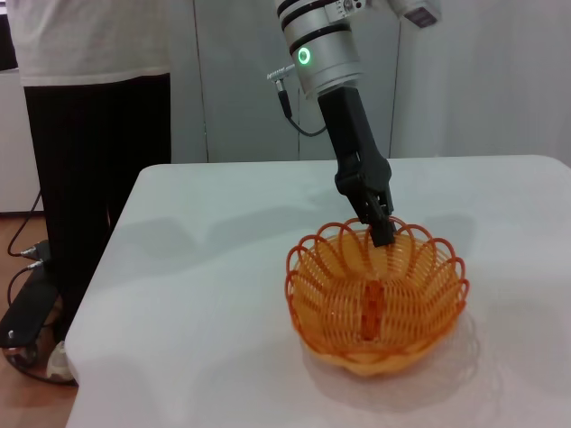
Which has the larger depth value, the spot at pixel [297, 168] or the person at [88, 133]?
the person at [88, 133]
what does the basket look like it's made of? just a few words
orange plastic
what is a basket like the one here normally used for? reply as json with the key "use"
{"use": "holding fruit, bread or other small items"}
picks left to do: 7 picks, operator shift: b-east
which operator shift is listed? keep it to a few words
b-east
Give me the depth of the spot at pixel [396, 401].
roughly 37.8 centimeters
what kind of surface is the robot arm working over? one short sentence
it's working over a smooth white table with rounded corners.
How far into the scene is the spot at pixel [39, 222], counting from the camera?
roughly 208.9 centimeters
